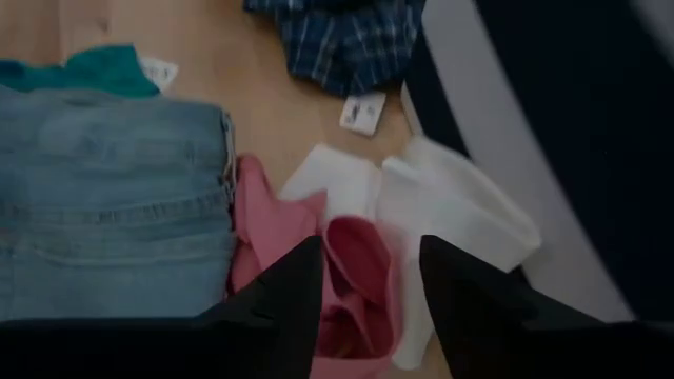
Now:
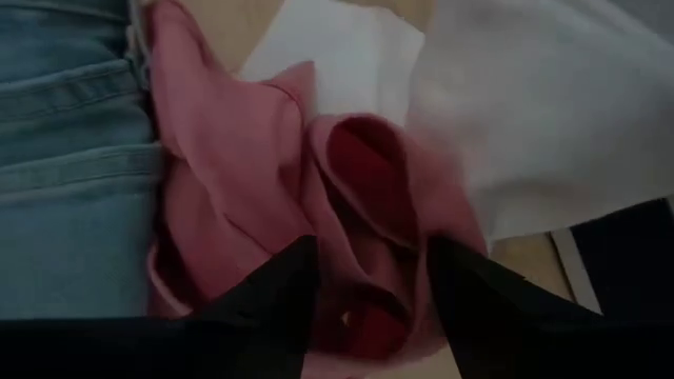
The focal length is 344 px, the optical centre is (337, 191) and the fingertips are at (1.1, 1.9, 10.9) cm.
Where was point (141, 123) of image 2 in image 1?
[227, 221]
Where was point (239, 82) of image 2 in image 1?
[283, 201]
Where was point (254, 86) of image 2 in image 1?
[297, 205]
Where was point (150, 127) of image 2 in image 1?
[231, 223]
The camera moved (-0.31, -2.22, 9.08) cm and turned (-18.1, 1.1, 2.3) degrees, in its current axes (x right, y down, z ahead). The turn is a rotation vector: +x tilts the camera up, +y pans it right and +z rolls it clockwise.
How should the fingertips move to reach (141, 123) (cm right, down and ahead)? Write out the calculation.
Match in image 1: (227, 221)
Lens distortion: small
Without the rotation = (227, 221) rotated by (18.1, -1.1, -2.3) degrees = (216, 115)
Parallax in x = 216 − 141 = 75 px
Pixels from centre = 216 − 337 = -121 px
Depth = (focal length × move right − pixels from centre × move ahead) ÷ parallax = (344 × (-0.31) − (-121) × 9.08) ÷ 75 = (-106.64 − (-1098.68)) ÷ 75 = 992.04 ÷ 75 = 13.2 cm
Right of the camera = (x − centre x) × depth ÷ focal length = (141 − 337) × 13.2 ÷ 344 = -7.5 cm
Down from the camera = (y − centre y) × depth ÷ focal length = (123 − 191) × 13.2 ÷ 344 = -2.6 cm
From the fingertips = (right, down, depth) − fingertips = (-7.5, -2.6, 13.2) − (1.1, 1.9, 10.9) = (-8.6, -4.5, 2.3) cm
Between the fingers? no
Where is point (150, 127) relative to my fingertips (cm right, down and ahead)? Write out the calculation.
Match in image 1: (231, 223)
Lens distortion: small
Without the rotation = (231, 223) rotated by (18.1, -1.1, -2.3) degrees = (221, 117)
Parallax in x = 221 − 150 = 71 px
Pixels from centre = 221 − 337 = -116 px
Depth = (focal length × move right − pixels from centre × move ahead) ÷ parallax = (344 × (-0.31) − (-116) × 9.08) ÷ 71 = (-106.64 − (-1053.28)) ÷ 71 = 946.64 ÷ 71 = 13.3 cm
Right of the camera = (x − centre x) × depth ÷ focal length = (150 − 337) × 13.3 ÷ 344 = -7.2 cm
Down from the camera = (y − centre y) × depth ÷ focal length = (127 − 191) × 13.3 ÷ 344 = -2.5 cm
From the fingertips = (right, down, depth) − fingertips = (-7.2, -2.5, 13.3) − (1.1, 1.9, 10.9) = (-8.3, -4.4, 2.4) cm
Between the fingers? no
